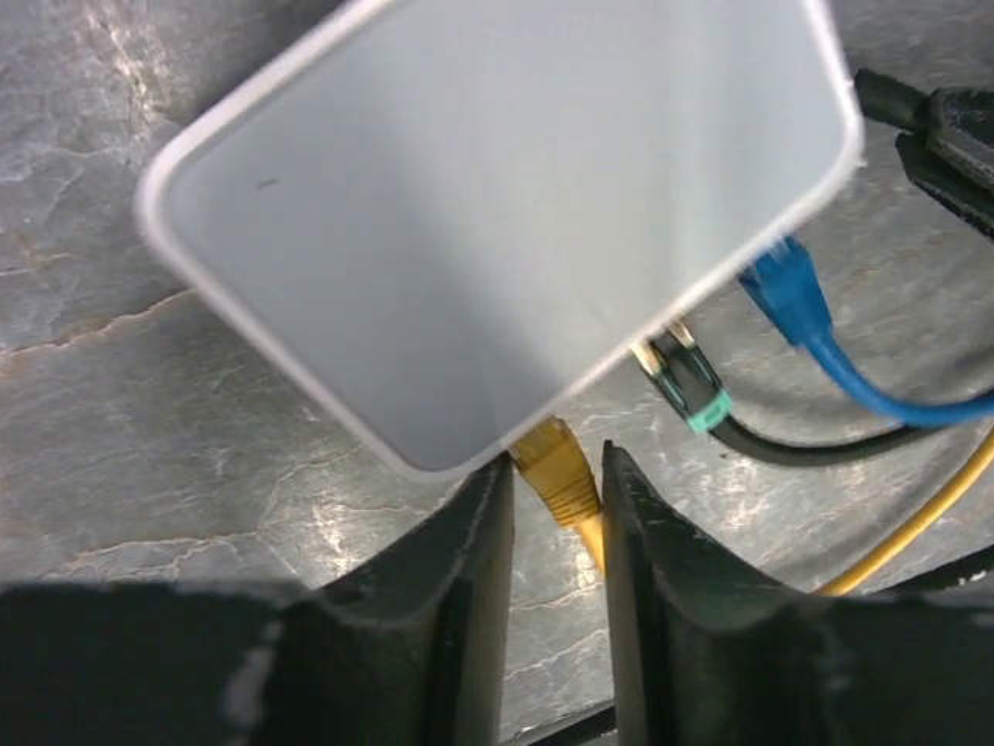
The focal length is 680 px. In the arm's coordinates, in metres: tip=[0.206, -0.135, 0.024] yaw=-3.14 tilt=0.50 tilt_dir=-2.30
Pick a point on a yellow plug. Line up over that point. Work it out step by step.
Yellow plug: pixel (550, 459)
Going straight down, the gripper lands at: (559, 458)
Gap right in the image ≈ -0.005 m
Gap up in the image ≈ 0.007 m
Image right, in the arm's axes = (cos(yaw), sin(yaw)) = (cos(-3.14), sin(-3.14)) = (-1.000, -0.002)
Image up, in the arm's axes = (-sin(yaw), cos(yaw)) = (0.002, -1.000)
Move = gap right × image right + gap up × image up = -0.005 × (-1.000, -0.002) + 0.007 × (0.002, -1.000) = (0.005, -0.007) m
Goal = tip + move = (0.206, -0.135) + (0.005, -0.007) = (0.211, -0.142) m
Length of the move = √(0.005² + (-0.007)²) = 0.009 m
Already lined up (within 0.02 m)? 0.009 < 0.02, so yes
